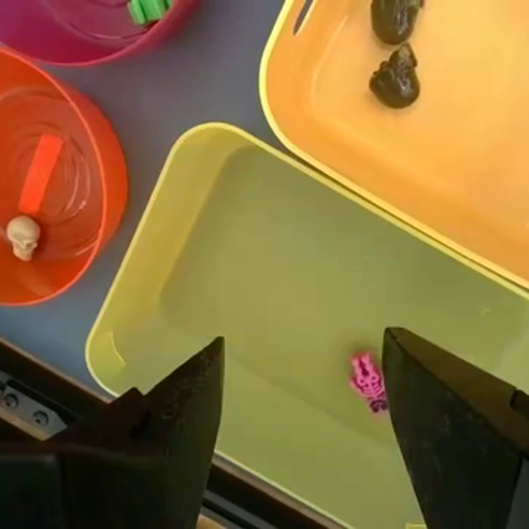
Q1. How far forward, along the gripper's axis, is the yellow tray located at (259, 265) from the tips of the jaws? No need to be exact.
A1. About 139 millimetres

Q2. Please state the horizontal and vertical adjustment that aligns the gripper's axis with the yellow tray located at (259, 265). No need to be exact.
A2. Left 5 millimetres, down 28 millimetres

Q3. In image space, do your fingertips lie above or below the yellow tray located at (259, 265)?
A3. Below

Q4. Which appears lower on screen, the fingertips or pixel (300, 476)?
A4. Pixel (300, 476)

